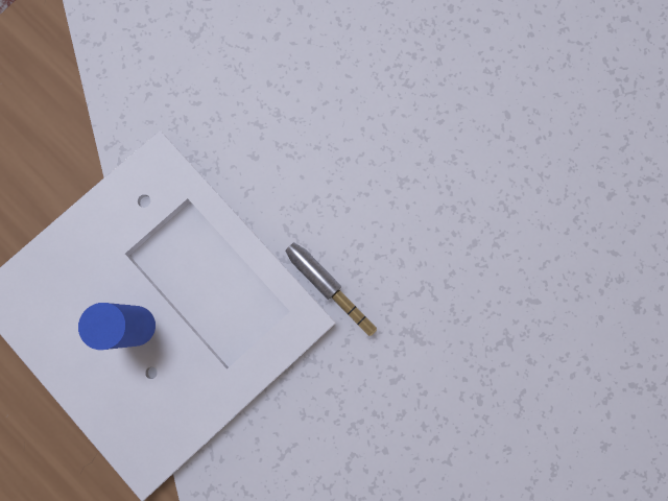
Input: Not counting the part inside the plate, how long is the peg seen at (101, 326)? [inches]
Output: 2 inches.
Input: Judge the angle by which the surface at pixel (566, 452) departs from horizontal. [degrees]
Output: 0°.
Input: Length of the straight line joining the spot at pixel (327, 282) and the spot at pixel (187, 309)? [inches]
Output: 3 inches.
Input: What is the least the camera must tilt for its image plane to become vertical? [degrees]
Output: 83°.
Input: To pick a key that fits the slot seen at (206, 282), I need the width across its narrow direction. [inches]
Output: 2 inches.
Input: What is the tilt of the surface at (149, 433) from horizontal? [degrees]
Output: 0°.
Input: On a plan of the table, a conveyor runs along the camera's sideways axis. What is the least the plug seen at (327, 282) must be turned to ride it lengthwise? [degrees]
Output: 46°.
